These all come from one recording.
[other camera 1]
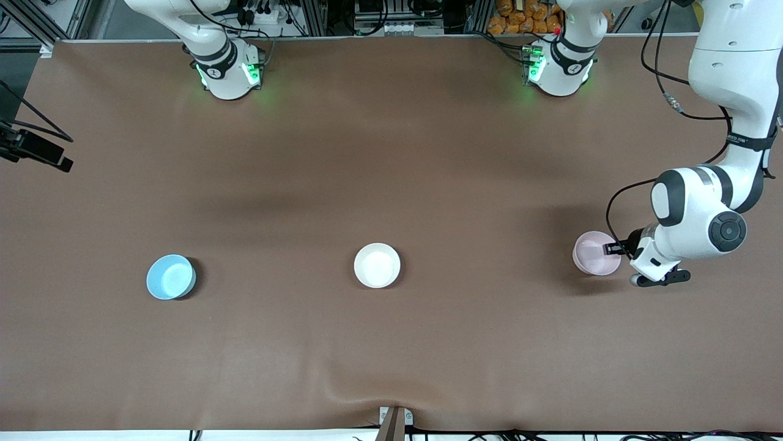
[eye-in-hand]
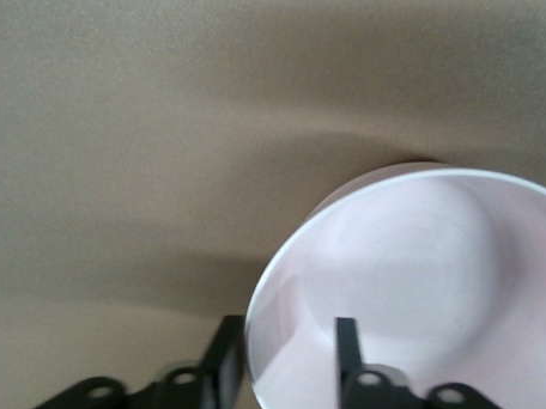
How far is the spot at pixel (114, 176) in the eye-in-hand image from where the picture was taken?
18 cm.
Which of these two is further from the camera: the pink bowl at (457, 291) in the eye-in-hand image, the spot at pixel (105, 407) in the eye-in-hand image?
The pink bowl at (457, 291) in the eye-in-hand image.
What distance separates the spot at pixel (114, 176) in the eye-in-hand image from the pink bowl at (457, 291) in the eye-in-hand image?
14 cm.
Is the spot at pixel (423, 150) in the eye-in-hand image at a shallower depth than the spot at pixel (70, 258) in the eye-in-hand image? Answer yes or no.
Yes.
